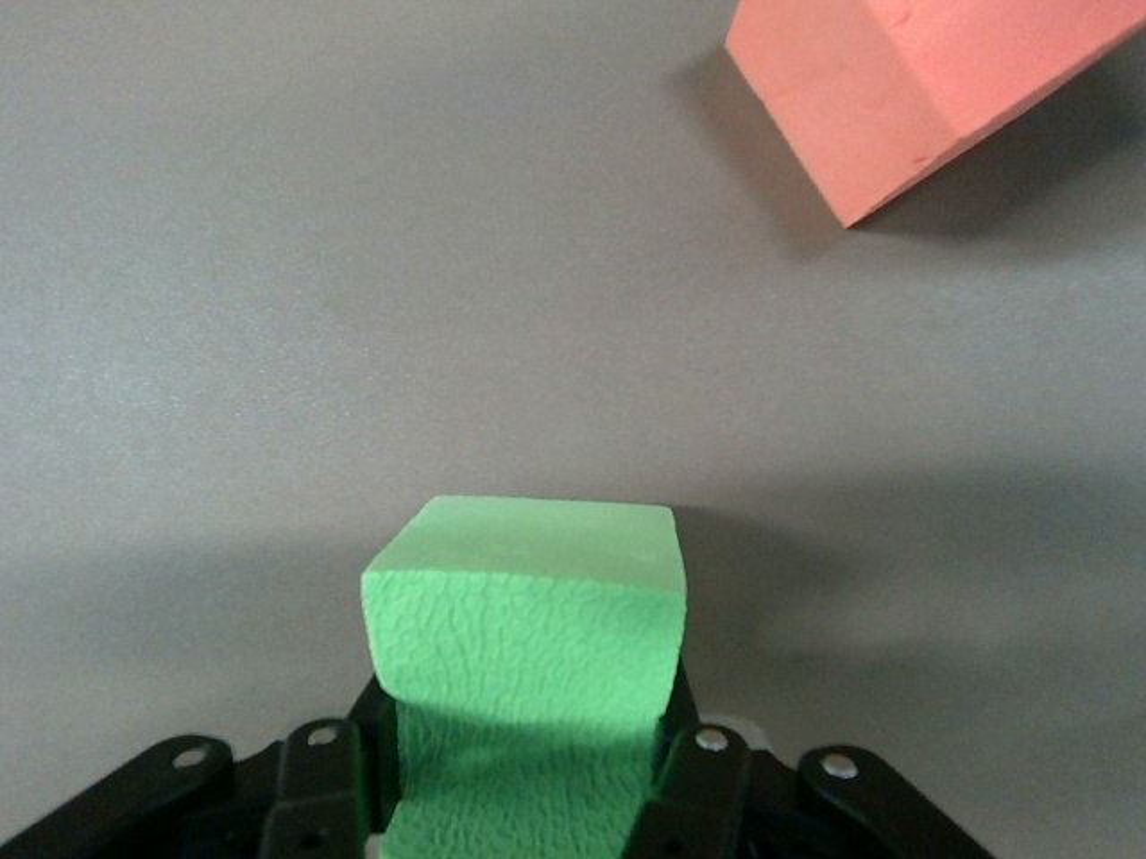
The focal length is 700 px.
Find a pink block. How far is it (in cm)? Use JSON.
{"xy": [878, 88], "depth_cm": 14.3}
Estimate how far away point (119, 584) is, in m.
0.191
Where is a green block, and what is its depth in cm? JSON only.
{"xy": [527, 618], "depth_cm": 12.2}
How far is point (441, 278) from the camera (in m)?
0.188
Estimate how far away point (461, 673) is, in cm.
12.5
